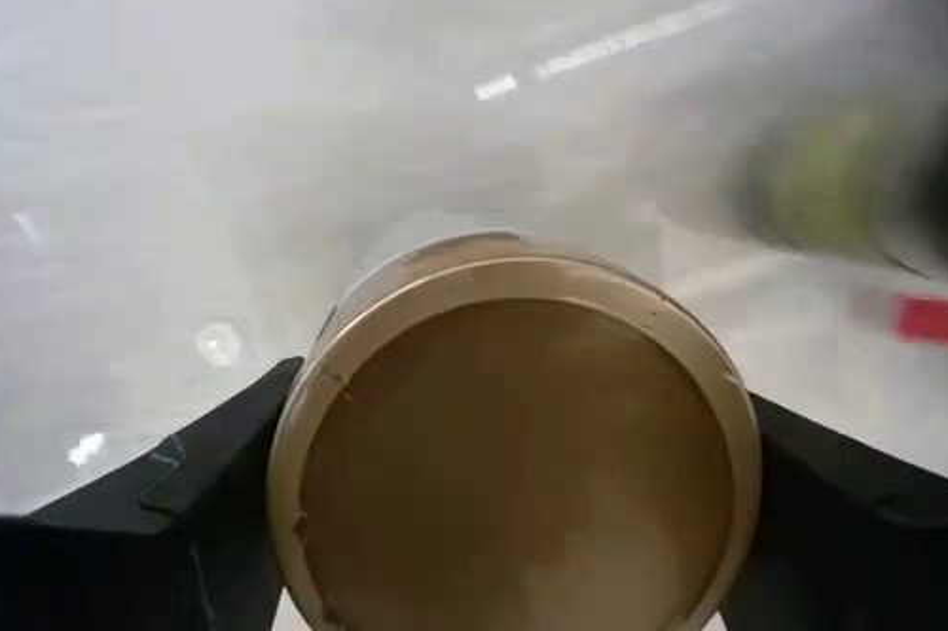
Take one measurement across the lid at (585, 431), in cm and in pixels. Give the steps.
True size ~ 5.8 cm
Edges: (277, 431), (757, 431)
Apparent size = 757 - 277 = 480 px
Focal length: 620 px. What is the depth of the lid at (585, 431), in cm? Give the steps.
Distance = focal length * true size / apparent size = 620 * 5.8 / 480 = 7.5 cm
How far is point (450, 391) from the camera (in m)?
0.073
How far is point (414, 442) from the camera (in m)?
0.074
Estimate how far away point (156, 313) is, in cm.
21.7
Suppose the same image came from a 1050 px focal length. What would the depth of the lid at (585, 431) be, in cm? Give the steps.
Distance = focal length * true size / apparent size = 1050 * 5.8 / 480 = 12.7 cm
